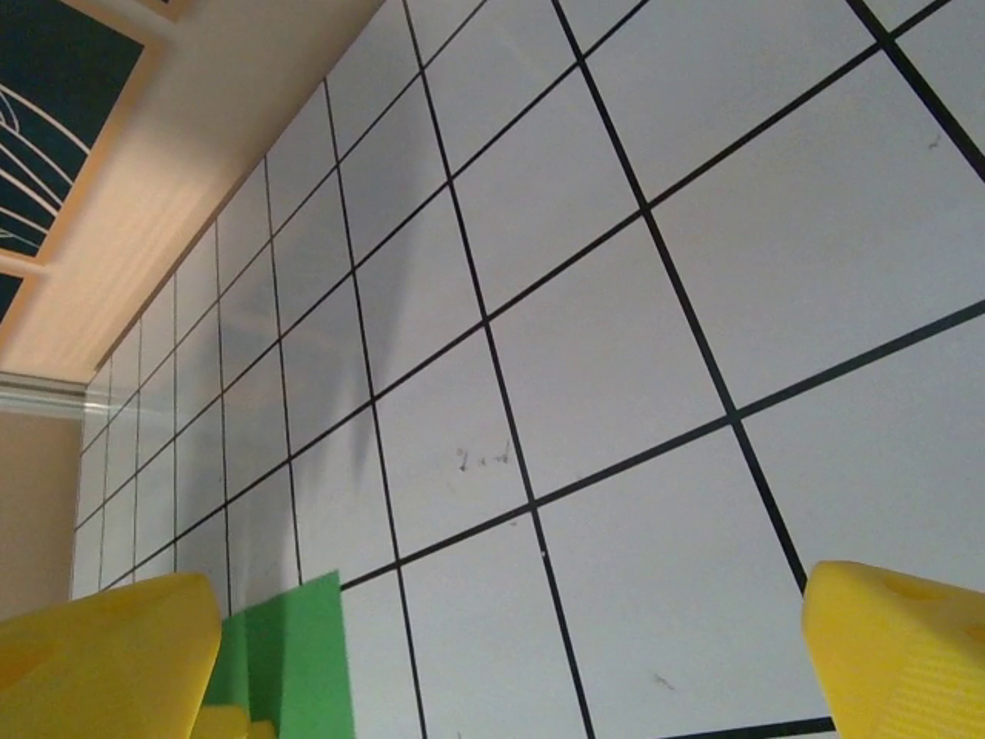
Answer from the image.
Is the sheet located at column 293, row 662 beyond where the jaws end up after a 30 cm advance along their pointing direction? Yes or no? no
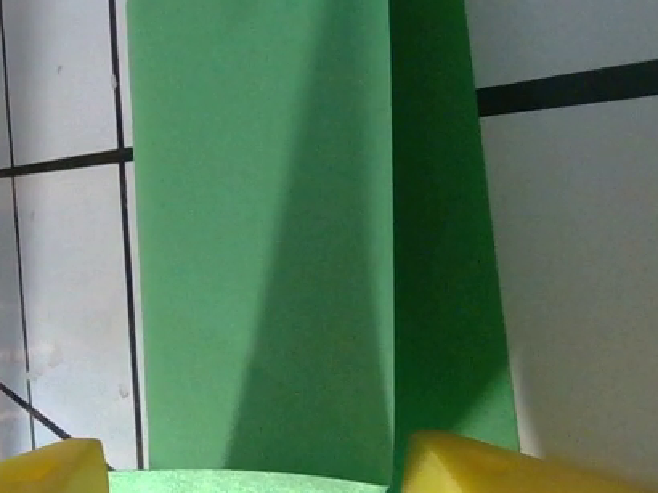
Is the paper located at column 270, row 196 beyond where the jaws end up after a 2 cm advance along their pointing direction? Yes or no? yes
